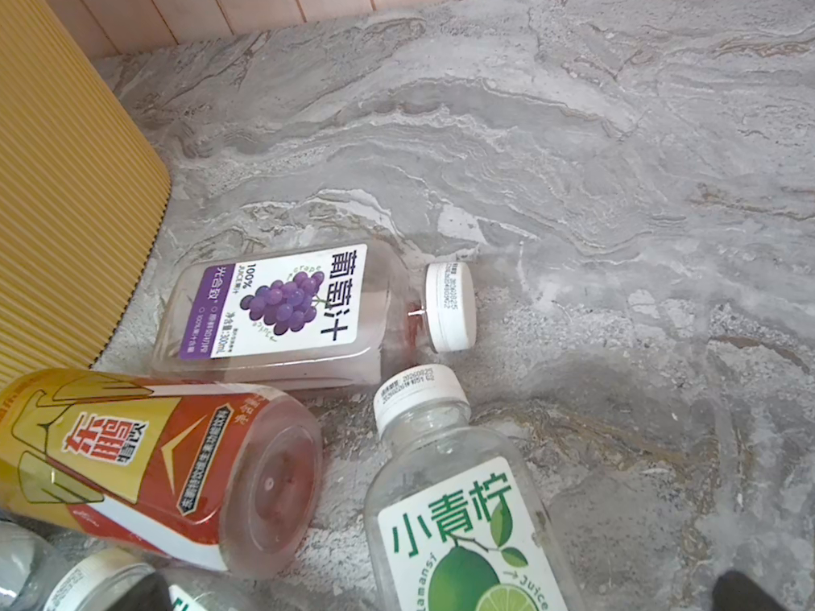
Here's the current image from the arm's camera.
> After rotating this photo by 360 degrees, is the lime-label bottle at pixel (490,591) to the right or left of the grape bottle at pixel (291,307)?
Right.
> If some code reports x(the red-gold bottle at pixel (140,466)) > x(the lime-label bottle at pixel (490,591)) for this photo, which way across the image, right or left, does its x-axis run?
Left.
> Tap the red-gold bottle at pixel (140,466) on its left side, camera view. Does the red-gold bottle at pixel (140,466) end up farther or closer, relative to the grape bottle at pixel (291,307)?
Closer.
